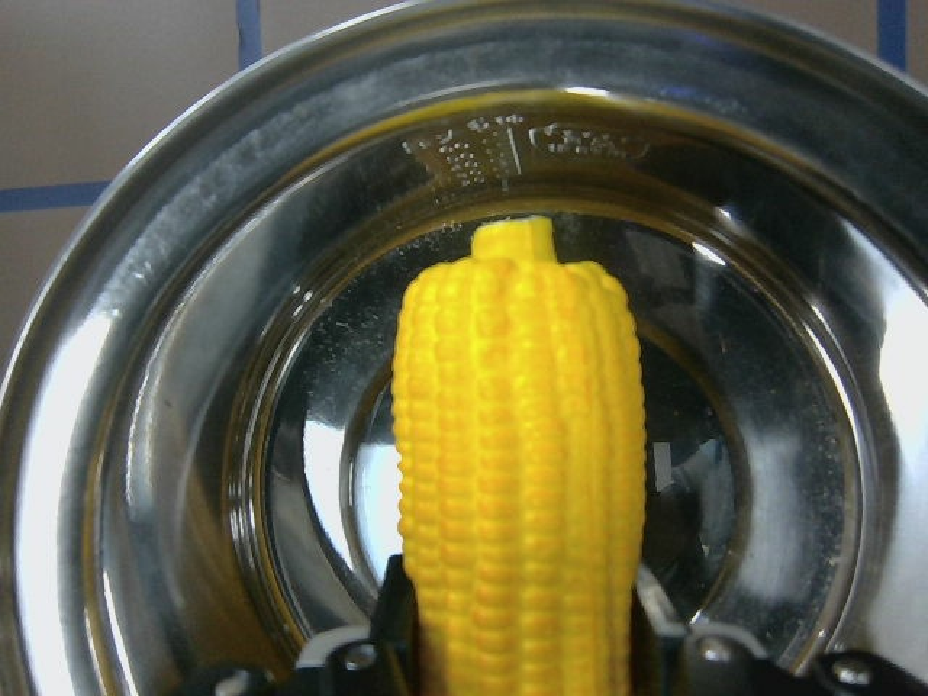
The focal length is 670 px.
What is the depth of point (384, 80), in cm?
13.8
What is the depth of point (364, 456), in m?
0.232
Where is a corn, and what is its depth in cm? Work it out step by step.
Location: (519, 399)
Opposite edges: (400, 456), (643, 456)
Size in pixels = 643 − 400 = 243 px
Real size ≈ 5.1 cm
Depth = focal length × real size / size in pixels = 670 × 5.1 / 243 = 14.1 cm
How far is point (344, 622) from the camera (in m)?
0.222
